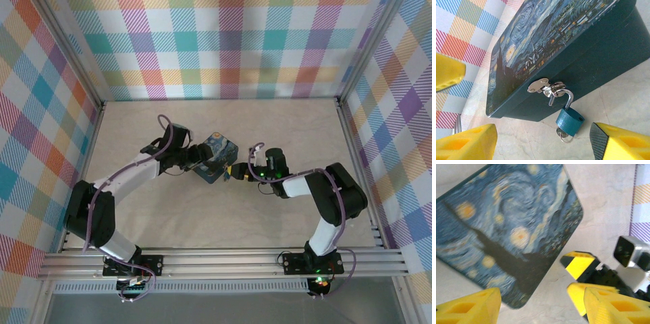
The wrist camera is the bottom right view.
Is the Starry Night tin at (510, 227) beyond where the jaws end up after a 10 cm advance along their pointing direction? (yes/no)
no
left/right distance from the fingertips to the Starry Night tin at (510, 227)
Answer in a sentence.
The lateral move that lines the hand up with the Starry Night tin at (510, 227) is 3.1 cm to the left.
